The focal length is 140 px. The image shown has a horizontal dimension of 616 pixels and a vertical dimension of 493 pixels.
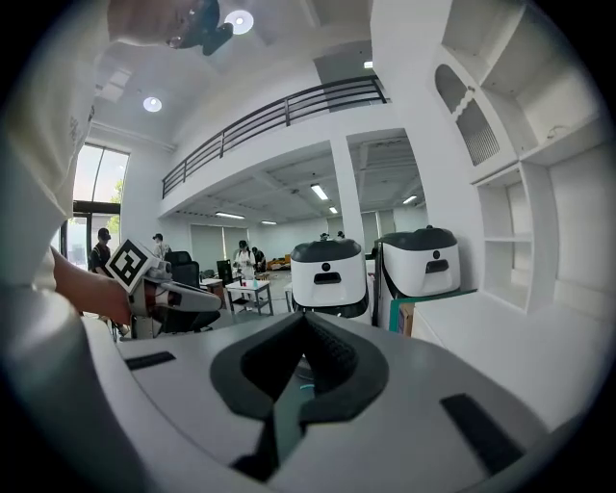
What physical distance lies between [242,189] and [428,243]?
375.8 centimetres

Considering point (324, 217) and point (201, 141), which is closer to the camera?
point (201, 141)

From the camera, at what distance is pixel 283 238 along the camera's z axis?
607.8cm

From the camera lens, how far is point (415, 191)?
4.256 m

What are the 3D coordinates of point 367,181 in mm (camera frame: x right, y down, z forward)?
(1720, -1676, 3767)

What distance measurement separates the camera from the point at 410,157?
8.049ft

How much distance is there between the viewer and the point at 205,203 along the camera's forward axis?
12.505ft

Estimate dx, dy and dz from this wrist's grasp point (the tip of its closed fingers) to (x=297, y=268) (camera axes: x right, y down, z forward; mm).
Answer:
(-47, 127, 854)

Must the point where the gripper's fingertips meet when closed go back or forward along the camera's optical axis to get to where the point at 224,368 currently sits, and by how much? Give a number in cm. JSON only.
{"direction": "back", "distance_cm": 6.4}

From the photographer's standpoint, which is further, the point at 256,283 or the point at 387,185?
the point at 387,185

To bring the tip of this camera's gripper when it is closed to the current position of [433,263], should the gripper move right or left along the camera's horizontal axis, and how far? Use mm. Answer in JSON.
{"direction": "right", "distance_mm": 794}

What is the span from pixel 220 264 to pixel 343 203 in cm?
510.3

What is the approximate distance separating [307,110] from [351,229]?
84.78 inches

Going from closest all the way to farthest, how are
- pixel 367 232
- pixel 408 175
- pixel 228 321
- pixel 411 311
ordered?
pixel 411 311 < pixel 228 321 < pixel 408 175 < pixel 367 232

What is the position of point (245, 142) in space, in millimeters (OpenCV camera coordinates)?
(-1141, -1886, 2356)

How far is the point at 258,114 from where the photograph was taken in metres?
2.248

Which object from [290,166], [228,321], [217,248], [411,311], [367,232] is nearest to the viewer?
[411,311]

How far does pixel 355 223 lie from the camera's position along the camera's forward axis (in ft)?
5.290

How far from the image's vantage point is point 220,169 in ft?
7.583

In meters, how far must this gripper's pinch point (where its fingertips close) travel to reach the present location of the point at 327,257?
0.800

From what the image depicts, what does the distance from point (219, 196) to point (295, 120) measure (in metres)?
2.814

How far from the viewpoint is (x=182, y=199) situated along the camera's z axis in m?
2.776

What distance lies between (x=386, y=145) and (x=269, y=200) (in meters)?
3.375

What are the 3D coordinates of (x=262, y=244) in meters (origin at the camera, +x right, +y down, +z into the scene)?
(-1.894, 0.130, 6.185)

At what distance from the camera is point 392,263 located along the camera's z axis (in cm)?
91.4

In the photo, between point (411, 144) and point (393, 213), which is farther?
point (393, 213)

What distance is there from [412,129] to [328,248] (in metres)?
1.712
